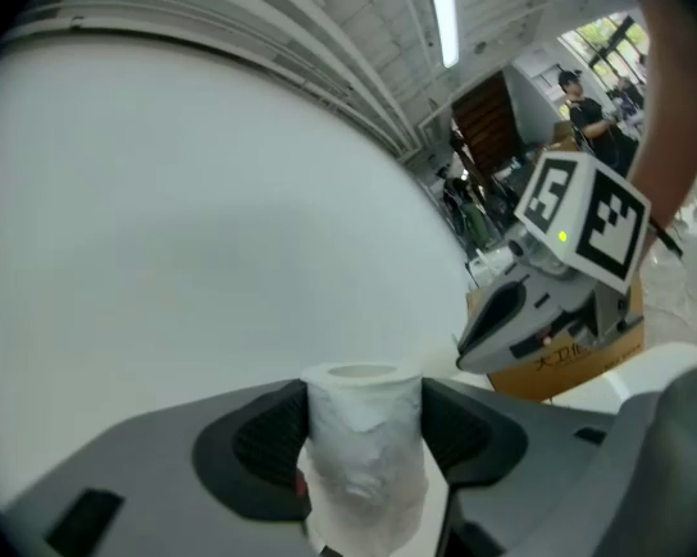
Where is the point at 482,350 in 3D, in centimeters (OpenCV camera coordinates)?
(11.5, 6.2, 13.7)

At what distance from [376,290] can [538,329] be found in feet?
1.103

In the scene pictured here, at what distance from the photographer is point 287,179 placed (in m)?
0.408

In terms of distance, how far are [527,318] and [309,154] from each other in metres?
0.685

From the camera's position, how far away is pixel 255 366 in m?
0.188

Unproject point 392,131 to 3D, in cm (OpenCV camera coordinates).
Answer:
(53.8, -190.8, 210.6)

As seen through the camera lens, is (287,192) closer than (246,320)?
No

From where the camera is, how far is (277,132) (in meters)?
0.502

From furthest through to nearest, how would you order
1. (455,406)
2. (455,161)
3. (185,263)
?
(455,161)
(185,263)
(455,406)

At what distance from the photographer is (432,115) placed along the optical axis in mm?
2177

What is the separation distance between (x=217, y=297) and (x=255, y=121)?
0.561 metres

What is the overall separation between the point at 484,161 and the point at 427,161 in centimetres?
128.1

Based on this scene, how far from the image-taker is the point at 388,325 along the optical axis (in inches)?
15.28

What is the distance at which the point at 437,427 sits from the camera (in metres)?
0.064

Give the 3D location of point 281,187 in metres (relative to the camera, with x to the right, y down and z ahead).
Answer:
(-0.143, -0.192, 0.379)

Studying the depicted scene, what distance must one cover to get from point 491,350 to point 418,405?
9.8 centimetres

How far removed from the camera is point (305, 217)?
1.264 feet

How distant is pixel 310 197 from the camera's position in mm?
436

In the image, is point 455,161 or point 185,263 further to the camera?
point 455,161

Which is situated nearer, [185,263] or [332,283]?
[185,263]

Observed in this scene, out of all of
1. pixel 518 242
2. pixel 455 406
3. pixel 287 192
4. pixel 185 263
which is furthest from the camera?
pixel 287 192

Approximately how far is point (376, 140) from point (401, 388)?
2.820 metres

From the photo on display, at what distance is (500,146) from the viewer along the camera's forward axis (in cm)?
283.1
